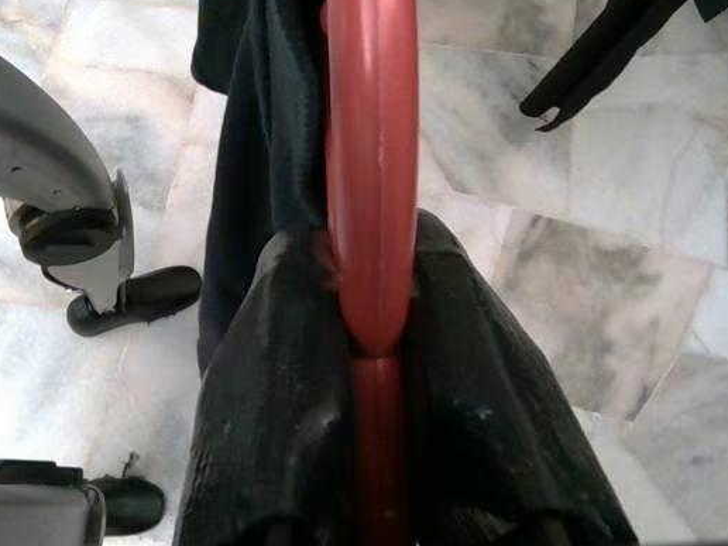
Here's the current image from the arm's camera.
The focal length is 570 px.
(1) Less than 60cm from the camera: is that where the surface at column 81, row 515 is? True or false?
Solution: True
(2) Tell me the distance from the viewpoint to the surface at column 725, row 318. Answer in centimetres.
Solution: Roughly 101.0cm
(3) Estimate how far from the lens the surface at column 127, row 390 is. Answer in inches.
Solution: Roughly 31.0in
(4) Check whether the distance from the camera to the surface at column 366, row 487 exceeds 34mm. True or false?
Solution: True
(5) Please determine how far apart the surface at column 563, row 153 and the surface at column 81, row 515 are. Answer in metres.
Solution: Roughly 0.951m
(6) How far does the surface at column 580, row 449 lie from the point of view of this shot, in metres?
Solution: Roughly 0.070m
